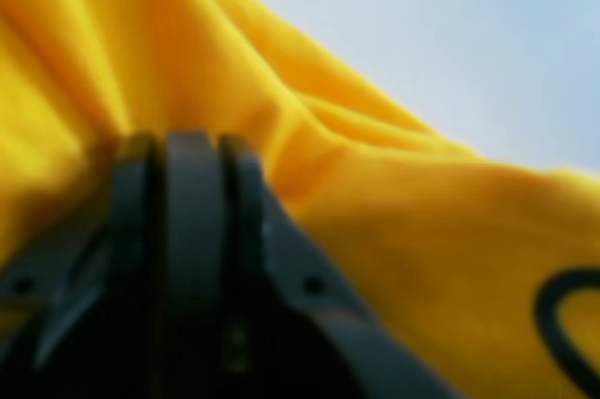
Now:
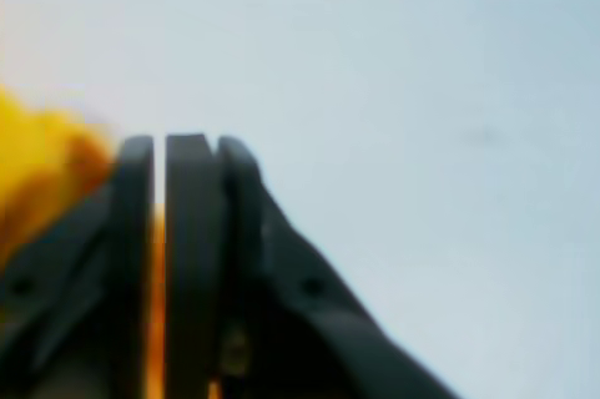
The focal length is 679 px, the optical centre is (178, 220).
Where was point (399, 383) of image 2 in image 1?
on the gripper
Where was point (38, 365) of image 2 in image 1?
on the gripper
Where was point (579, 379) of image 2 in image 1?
out of view
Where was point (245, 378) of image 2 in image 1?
on the gripper
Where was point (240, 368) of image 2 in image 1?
on the gripper
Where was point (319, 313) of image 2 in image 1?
on the gripper
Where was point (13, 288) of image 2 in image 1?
on the gripper
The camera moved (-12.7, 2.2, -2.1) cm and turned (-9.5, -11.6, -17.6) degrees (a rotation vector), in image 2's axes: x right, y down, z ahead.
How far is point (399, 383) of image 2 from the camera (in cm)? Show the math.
Same point in image 1: it moves with the camera, so can't triangulate
Depth by eye: about 6.9 cm
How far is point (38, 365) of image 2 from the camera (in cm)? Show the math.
Same point in image 1: it moves with the camera, so can't triangulate
Depth by eye: about 7.6 cm
